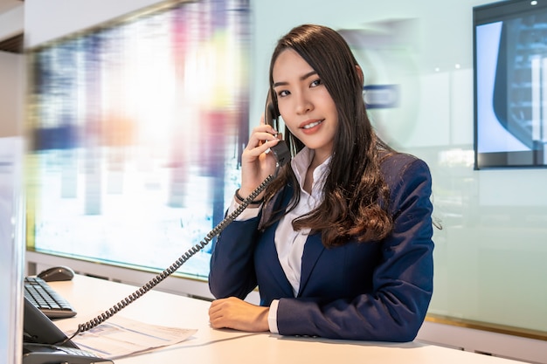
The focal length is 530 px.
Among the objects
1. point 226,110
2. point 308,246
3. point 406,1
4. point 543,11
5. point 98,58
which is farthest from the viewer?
point 98,58

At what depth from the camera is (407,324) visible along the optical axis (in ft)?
3.90

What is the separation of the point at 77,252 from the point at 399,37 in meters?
3.46

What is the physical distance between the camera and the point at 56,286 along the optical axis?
1.91 metres

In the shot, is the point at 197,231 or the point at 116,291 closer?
the point at 116,291

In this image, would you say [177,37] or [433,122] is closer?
[433,122]

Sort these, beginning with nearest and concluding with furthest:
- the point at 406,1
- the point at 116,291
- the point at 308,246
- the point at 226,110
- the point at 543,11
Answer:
the point at 308,246, the point at 116,291, the point at 543,11, the point at 406,1, the point at 226,110

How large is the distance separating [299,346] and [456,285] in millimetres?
1691

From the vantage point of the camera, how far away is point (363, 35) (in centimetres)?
292

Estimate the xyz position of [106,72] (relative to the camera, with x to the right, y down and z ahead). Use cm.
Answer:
(-143, -94, 455)

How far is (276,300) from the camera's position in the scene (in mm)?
1267

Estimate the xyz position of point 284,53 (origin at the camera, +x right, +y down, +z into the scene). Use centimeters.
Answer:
(3, -36, 150)

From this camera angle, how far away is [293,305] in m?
1.23

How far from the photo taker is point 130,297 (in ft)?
4.40

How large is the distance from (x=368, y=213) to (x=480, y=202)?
1409mm

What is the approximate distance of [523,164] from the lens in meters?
2.37

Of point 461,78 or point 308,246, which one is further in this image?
point 461,78

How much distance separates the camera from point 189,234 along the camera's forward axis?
378 cm

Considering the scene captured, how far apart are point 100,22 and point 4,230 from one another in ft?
14.6

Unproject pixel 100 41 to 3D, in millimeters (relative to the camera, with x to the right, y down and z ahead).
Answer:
(-1489, -1208, 4555)

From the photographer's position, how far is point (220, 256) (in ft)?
5.12

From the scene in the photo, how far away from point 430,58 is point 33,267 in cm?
429

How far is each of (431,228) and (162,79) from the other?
3.09 m
